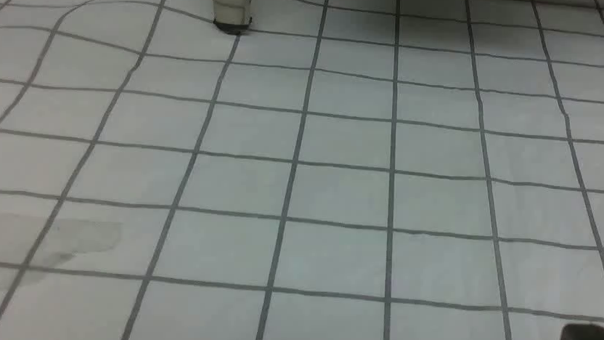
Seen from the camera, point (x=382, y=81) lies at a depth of 0.375 m.
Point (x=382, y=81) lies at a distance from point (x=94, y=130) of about 0.155 m.
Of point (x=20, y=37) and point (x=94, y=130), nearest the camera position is point (x=94, y=130).
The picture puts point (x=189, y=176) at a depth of 0.311 m.
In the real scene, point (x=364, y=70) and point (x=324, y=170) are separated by 0.091 m, point to point.
